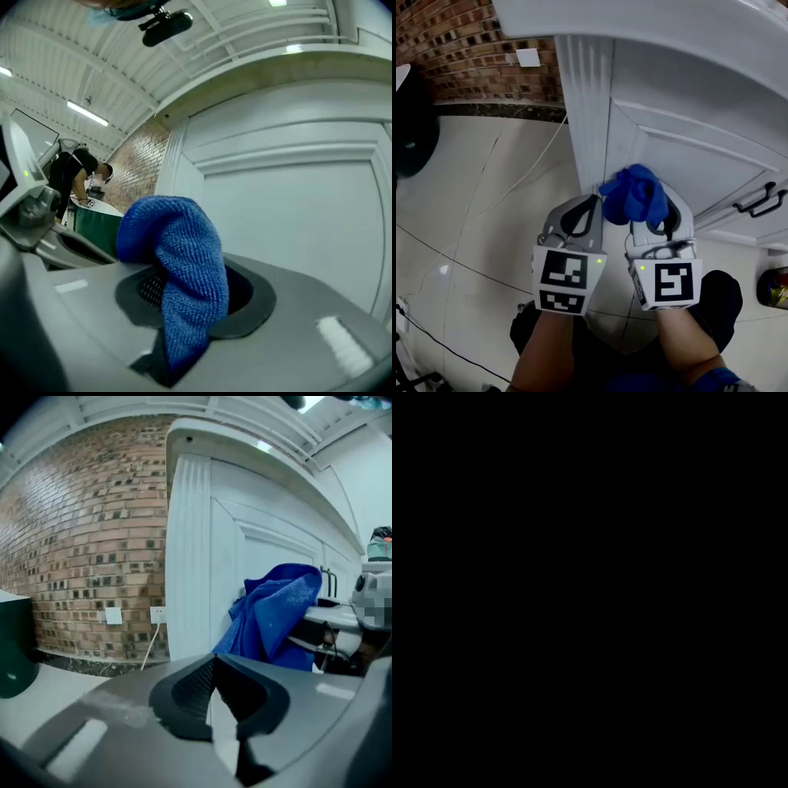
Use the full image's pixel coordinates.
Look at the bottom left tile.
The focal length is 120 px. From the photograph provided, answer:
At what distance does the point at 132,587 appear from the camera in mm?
557

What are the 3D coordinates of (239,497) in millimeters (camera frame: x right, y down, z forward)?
(60, -141, 135)

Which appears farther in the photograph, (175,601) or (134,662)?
(134,662)

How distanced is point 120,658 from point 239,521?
80.9 cm

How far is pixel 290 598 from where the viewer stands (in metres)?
0.07

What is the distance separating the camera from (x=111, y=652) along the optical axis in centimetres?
55.1

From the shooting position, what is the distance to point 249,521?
139 millimetres

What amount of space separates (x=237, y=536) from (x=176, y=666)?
0.16 meters

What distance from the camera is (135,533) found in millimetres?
540

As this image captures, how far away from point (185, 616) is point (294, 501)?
0.31 m

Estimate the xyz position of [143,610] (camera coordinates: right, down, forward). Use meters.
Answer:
(-0.270, 0.094, 0.571)

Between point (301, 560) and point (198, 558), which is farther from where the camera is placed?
point (301, 560)

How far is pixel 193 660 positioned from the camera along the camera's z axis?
8.7 centimetres

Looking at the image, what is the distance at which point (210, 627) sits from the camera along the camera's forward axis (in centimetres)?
13.6

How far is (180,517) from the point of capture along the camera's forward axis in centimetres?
12.5

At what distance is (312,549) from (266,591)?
20.6cm

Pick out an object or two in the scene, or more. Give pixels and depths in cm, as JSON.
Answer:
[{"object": "cloth", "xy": [272, 614], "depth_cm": 8.5}]

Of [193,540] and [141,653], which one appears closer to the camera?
[193,540]
